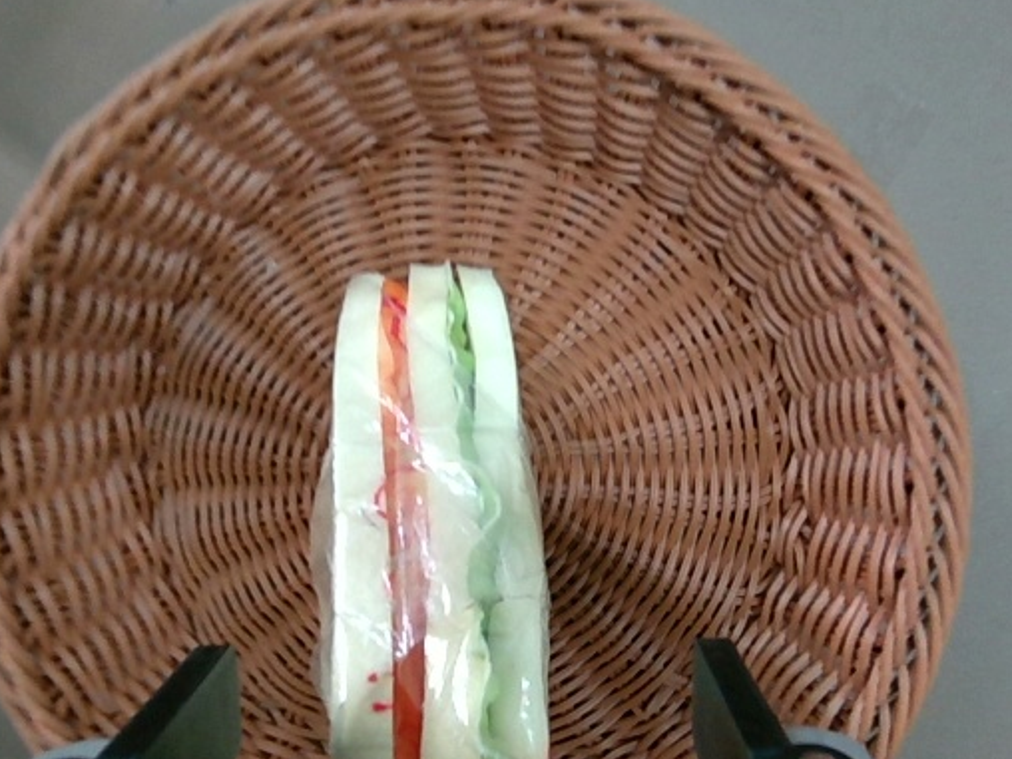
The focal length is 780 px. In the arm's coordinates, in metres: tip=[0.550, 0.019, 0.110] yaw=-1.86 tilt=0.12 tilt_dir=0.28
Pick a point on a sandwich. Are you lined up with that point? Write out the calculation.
Sandwich: pixel (439, 548)
Where the gripper would land: (464, 605)
Offset right in the picture ≈ -0.007 m
Offset up in the picture ≈ 0.009 m
Picture right, in the arm's axes = (cos(yaw), sin(yaw)) = (cos(-1.86), sin(-1.86)) = (-0.285, -0.958)
Picture up, in the arm's axes = (-sin(yaw), cos(yaw)) = (0.958, -0.285)
Move = offset right × picture right + offset up × picture up = -0.007 × (-0.285, -0.958) + 0.009 × (0.958, -0.285) = (0.011, 0.004) m
Goal = tip + move = (0.550, 0.019) + (0.011, 0.004) = (0.561, 0.023) m
Length of the move = √(0.011² + 0.004²) = 0.012 m
Lined up (within 0.02 m)? 0.012 < 0.02, so yes
